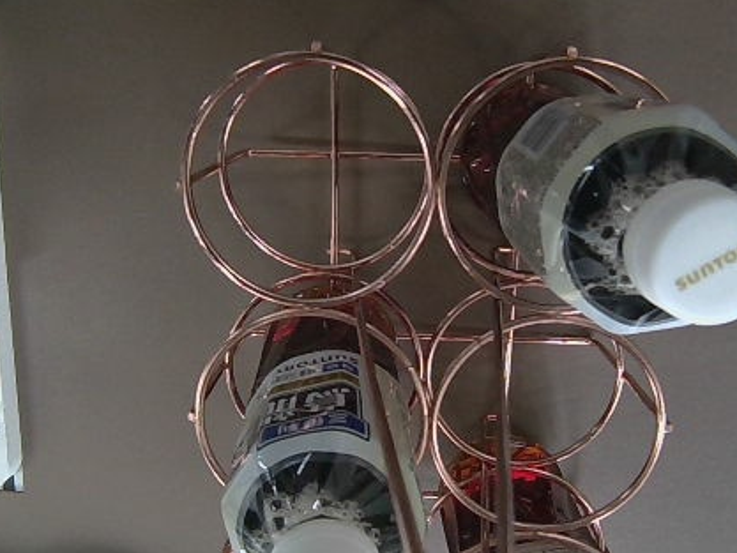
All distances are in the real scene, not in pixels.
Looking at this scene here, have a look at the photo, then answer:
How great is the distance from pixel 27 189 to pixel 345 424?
25.0 cm

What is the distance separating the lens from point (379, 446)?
0.843 feet

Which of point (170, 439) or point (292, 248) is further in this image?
point (170, 439)

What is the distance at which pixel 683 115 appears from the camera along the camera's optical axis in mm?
229

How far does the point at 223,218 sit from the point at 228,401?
10.0cm

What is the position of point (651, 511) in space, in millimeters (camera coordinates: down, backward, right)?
(125, -426, 150)

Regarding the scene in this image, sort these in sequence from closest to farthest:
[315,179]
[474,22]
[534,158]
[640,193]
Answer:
[640,193]
[534,158]
[474,22]
[315,179]

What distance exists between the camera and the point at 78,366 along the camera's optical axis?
0.448m

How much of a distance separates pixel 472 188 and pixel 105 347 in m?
0.213

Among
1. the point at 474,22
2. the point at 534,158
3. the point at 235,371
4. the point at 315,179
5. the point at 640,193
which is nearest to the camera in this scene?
the point at 640,193

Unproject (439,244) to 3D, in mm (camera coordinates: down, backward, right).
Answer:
(-16, -406, 35)

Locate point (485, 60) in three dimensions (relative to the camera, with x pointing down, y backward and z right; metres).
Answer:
(-0.099, -0.384, 0.054)

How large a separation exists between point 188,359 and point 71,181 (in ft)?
0.354

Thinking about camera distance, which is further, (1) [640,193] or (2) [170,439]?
(2) [170,439]

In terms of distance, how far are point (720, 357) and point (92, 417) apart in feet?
1.093

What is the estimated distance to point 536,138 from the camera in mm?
296

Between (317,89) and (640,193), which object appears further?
(317,89)

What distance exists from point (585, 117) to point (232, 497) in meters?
0.164

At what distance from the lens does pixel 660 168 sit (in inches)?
8.81

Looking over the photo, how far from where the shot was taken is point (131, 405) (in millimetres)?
450

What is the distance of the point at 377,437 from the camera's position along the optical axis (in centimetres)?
26.1

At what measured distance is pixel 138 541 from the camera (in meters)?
0.470

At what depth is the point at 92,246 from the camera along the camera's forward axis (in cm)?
43.0
